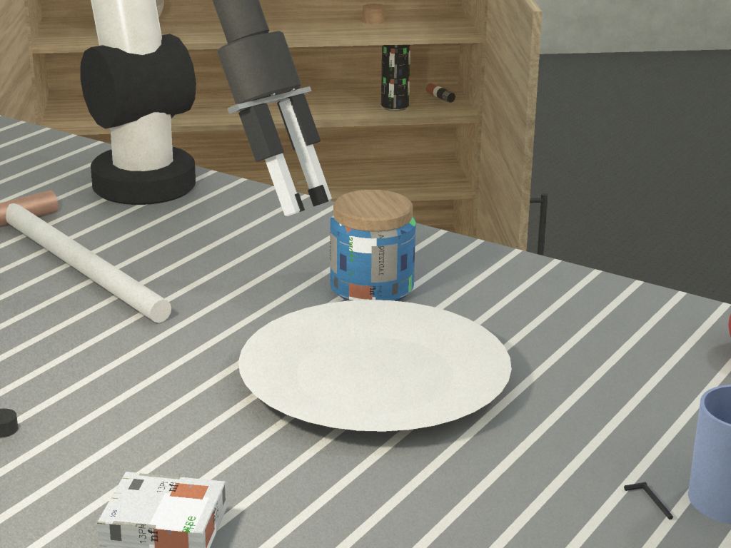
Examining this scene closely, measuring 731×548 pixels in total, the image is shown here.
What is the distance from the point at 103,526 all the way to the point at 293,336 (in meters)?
0.356

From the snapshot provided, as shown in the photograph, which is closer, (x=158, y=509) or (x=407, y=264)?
(x=158, y=509)

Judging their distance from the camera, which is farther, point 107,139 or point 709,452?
point 107,139

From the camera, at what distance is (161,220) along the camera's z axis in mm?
1646

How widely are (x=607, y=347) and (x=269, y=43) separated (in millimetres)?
453

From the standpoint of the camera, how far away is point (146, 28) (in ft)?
5.395

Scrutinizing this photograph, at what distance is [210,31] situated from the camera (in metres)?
2.545

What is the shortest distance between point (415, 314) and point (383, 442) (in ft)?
0.726

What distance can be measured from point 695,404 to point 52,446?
1.887ft

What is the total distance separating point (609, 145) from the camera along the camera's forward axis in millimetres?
3849

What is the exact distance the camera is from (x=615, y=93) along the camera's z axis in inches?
168.44

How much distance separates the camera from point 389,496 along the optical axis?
1129 mm

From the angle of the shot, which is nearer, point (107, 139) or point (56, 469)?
point (56, 469)

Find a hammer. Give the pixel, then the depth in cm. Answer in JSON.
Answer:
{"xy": [78, 254], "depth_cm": 149.7}

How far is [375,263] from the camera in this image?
4.659ft

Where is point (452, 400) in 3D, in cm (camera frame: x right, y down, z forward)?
(7.9, 11.4, 125.1)

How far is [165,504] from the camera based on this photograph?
107.0cm

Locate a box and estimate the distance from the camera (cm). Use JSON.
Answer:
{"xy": [162, 512], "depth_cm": 106.1}

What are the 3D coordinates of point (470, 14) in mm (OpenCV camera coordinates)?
(199, -491, 2633)
